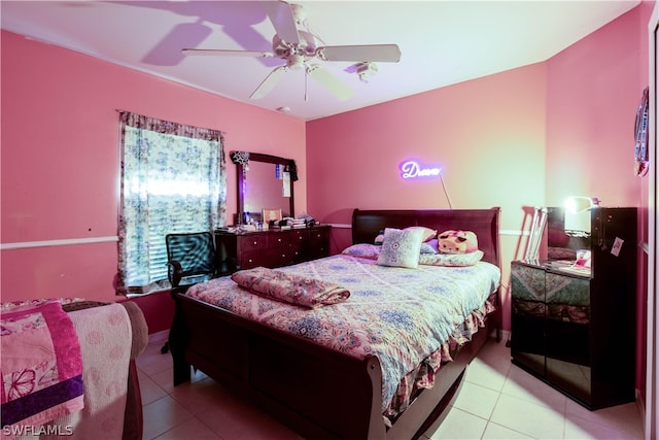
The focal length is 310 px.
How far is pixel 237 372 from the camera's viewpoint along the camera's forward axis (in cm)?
209

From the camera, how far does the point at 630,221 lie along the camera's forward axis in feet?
7.34

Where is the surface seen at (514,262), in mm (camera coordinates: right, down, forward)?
(1737, 397, 2873)

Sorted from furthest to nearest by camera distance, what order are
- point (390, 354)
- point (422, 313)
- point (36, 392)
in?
point (422, 313) → point (390, 354) → point (36, 392)

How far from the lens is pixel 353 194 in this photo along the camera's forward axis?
475 cm

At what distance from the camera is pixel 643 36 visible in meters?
2.23

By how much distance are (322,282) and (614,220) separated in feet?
7.03

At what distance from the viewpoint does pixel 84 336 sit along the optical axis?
1.17m

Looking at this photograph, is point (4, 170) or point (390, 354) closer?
point (390, 354)

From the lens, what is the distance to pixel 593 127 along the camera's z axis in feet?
8.68

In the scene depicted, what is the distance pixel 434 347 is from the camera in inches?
73.0

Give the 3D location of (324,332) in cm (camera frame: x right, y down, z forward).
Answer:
(-2, 60, 163)

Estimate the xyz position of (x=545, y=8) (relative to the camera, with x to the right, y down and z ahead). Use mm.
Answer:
(1637, -1602, 2320)

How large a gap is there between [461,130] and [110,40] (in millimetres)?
3693

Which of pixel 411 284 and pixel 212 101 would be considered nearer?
pixel 411 284

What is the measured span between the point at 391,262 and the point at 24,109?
143 inches

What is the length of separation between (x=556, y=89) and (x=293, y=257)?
11.9 feet

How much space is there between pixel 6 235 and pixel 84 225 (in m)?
0.53

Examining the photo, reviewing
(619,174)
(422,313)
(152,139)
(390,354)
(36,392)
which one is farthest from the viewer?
(152,139)

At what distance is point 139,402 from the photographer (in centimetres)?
143

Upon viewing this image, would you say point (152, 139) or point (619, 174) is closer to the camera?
point (619, 174)

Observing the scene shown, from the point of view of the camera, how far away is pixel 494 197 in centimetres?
350

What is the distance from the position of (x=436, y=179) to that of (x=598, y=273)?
2009mm
